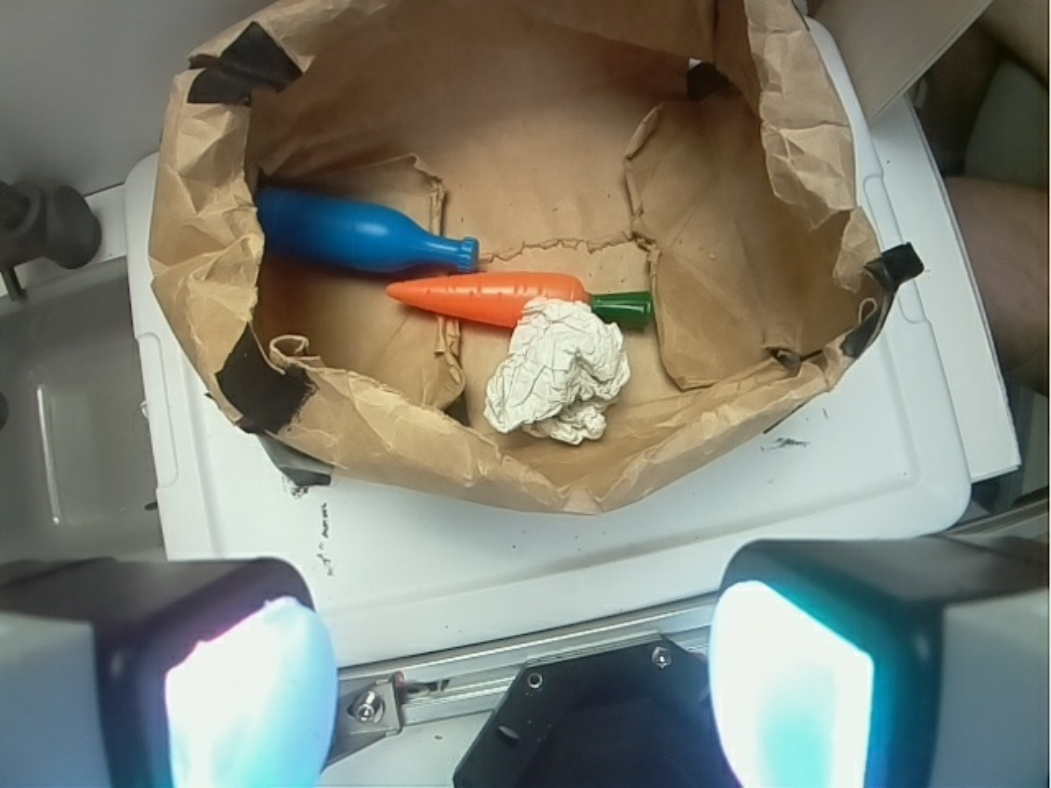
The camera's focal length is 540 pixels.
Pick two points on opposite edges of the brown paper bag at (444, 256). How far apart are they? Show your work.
Actual span ≈ 24.6 cm
Endpoints: (151, 256), (877, 256)
Apparent span = 877 - 151 = 726 px
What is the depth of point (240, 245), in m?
0.184
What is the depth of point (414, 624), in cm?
26.8
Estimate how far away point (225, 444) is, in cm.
28.2
